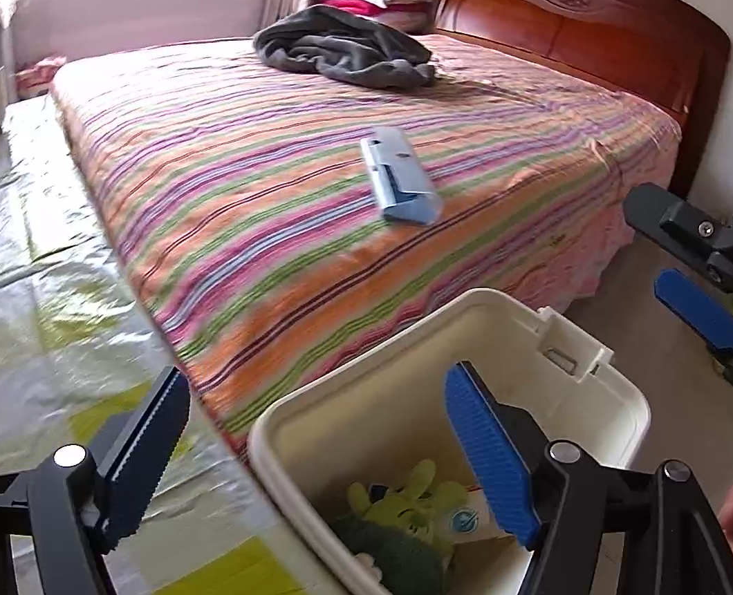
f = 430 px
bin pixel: column 580, row 376
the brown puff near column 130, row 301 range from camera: Brown puff not found
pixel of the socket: Socket not found
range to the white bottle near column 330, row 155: Not in frame
